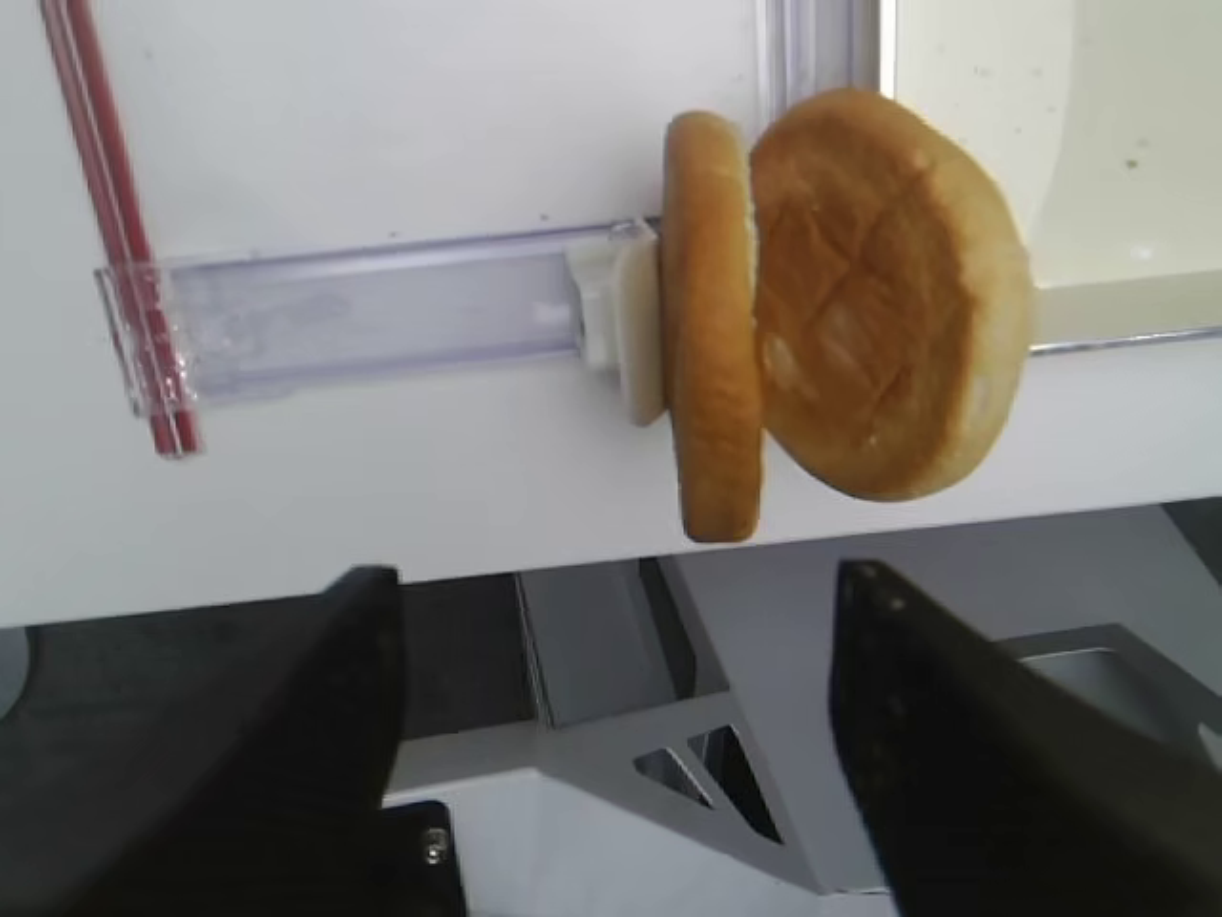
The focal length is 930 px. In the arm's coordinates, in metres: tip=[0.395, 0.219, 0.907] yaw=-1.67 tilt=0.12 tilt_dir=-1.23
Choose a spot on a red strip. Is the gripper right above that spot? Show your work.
Red strip: pixel (167, 428)
Going straight down, the gripper lands at: (555, 356)
Offset right in the image ≈ -0.103 m
Offset up in the image ≈ -0.017 m
Image right, in the arm's axes = (cos(yaw), sin(yaw)) = (cos(-1.67), sin(-1.67)) = (-0.099, -0.995)
Image up, in the arm's axes = (-sin(yaw), cos(yaw)) = (0.995, -0.099)
Move = offset right × image right + offset up × image up = -0.103 × (-0.099, -0.995) + (-0.017) × (0.995, -0.099) = (-0.007, 0.104) m
New position = tip + move = (0.395, 0.219) + (-0.007, 0.104) = (0.388, 0.323) m
Distance to move = √((-0.007)² + 0.104²) = 0.104 m
Lined up (within 0.02 m)? 0.104 ≥ 0.02, so no
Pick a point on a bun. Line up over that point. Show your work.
Bun: pixel (898, 291)
Going straight down, the gripper lands at: (555, 356)
Offset right in the image ≈ 0.063 m
Offset up in the image ≈ 0.029 m
Image right, in the arm's axes = (cos(yaw), sin(yaw)) = (cos(-1.67), sin(-1.67)) = (-0.099, -0.995)
Image up, in the arm's axes = (-sin(yaw), cos(yaw)) = (0.995, -0.099)
Move = offset right × image right + offset up × image up = 0.063 × (-0.099, -0.995) + 0.029 × (0.995, -0.099) = (0.023, -0.066) m
New position = tip + move = (0.395, 0.219) + (0.023, -0.066) = (0.418, 0.153) m
Distance to move = √(0.023² + (-0.066)²) = 0.070 m
Lined up to begin with (within 0.02 m)? 0.070 ≥ 0.02, so no
